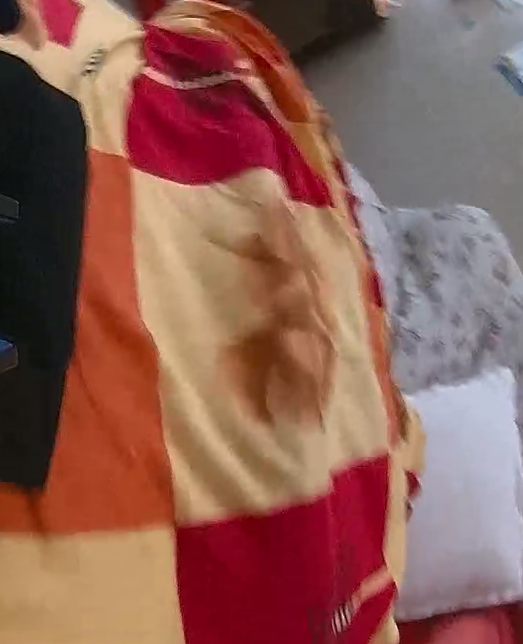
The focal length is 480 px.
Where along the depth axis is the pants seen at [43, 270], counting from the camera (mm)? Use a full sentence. The camera depth at the pants seen at [43, 270] is 185 millimeters.
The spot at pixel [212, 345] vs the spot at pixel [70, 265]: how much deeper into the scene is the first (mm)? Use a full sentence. The front-to-back separation from the spot at pixel [70, 265] back to the spot at pixel [212, 345] is 122 millimeters.
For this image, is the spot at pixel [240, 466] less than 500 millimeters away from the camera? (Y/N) Y
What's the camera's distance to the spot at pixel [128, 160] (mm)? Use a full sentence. The distance from the camera to the spot at pixel [128, 160] is 335 millimeters.
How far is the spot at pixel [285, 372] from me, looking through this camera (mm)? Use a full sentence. Relative to the camera, the spot at pixel [285, 372] sits at a depth of 316 millimeters.
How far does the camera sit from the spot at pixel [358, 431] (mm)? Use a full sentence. The spot at pixel [358, 431] has a depth from the camera of 435 millimeters.
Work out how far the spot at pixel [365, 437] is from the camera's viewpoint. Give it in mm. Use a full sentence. Measured from the camera, the spot at pixel [365, 437] is 442 millimeters away.
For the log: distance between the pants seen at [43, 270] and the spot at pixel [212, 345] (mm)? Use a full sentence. The distance of the pants seen at [43, 270] from the spot at pixel [212, 345] is about 151 millimeters.
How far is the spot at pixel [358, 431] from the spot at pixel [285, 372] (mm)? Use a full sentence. The estimated distance from the spot at pixel [285, 372] to the spot at pixel [358, 431] is 157 millimeters.
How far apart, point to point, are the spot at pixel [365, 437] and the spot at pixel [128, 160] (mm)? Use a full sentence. The vector from the spot at pixel [365, 437] to the spot at pixel [128, 160] has a length of 322 millimeters.
